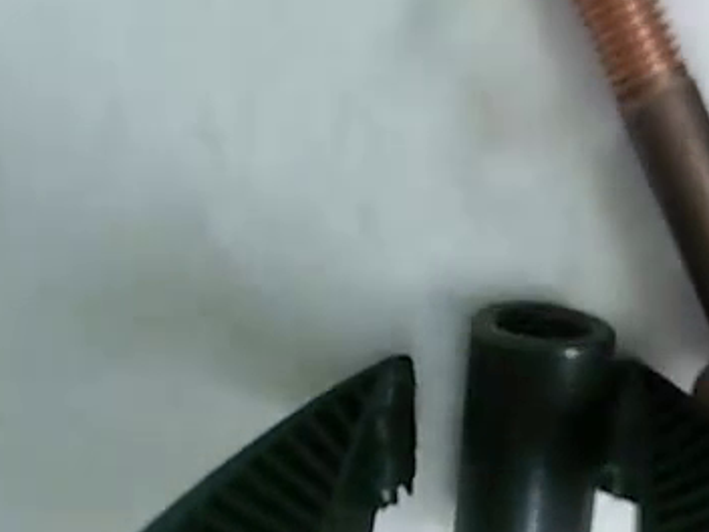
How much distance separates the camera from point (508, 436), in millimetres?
120 millimetres
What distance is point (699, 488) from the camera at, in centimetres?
9.8 centimetres
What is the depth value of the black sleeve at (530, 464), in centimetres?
12.0 centimetres
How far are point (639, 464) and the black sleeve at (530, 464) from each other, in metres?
0.019 metres
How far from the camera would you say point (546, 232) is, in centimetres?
12.2 centimetres
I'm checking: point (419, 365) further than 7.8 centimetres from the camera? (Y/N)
Y
